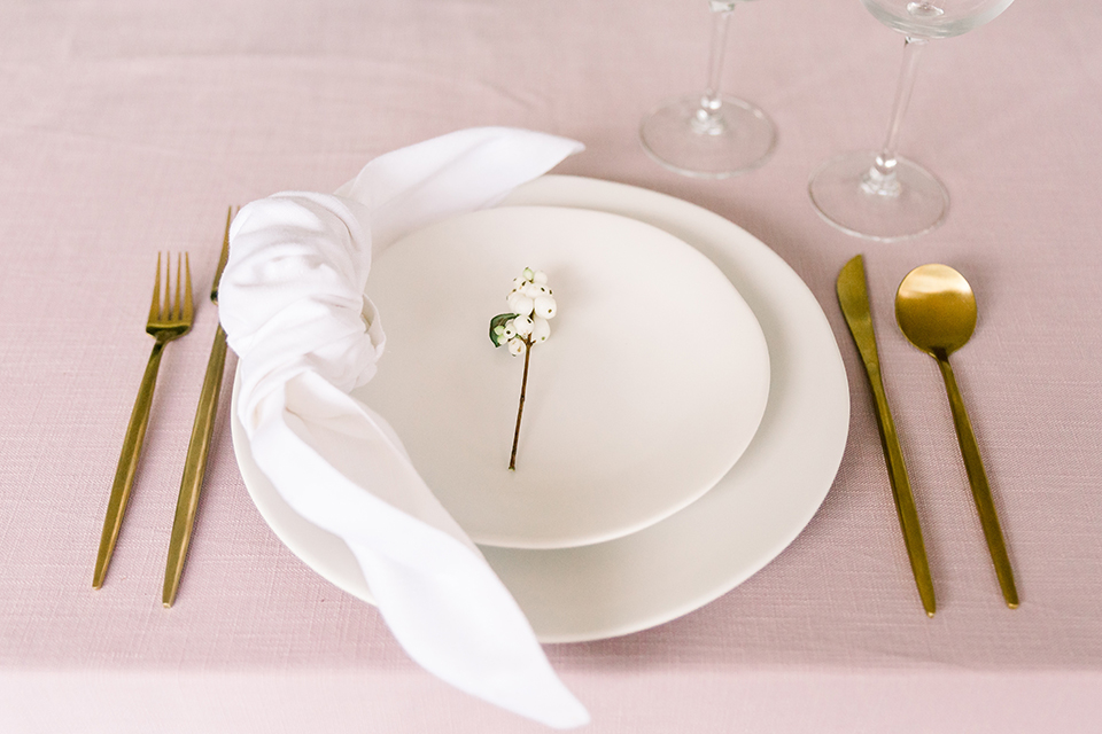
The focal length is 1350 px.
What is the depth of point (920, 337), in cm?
65.1
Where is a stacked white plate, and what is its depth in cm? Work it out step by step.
Pixel: (605, 410)
Edges: (233, 423), (848, 414)
Size in pixels = sqrt((848 - 233)^2 + (423 - 414)^2) = 615 px
Real size: about 27.1 cm
Distance = focal length * real size / size in pixels = 1350 * 27.1 / 615 = 59.5 cm
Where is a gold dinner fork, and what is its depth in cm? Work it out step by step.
Pixel: (136, 431)
Edges: (94, 587), (184, 255)
Size in pixels = sqrt((184 - 94)^2 + (587 - 255)^2) = 344 px
Real size: about 15.6 cm
Distance = focal length * real size / size in pixels = 1350 * 15.6 / 344 = 61.2 cm
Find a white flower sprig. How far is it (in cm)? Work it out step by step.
Pixel: (525, 329)
Edges: (509, 467), (529, 267)
Size in pixels = sqrt((529 - 509)^2 + (467 - 267)^2) = 201 px
Real size: about 9.1 cm
Distance = focal length * real size / size in pixels = 1350 * 9.1 / 201 = 61.1 cm
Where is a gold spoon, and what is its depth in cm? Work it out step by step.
Pixel: (940, 337)
Edges: (923, 265), (1013, 606)
Size in pixels = sqrt((1013 - 923)^2 + (606 - 265)^2) = 353 px
Real size: about 17.1 cm
Distance = focal length * real size / size in pixels = 1350 * 17.1 / 353 = 65.4 cm
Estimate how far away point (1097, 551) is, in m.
0.567
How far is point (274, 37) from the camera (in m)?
0.856
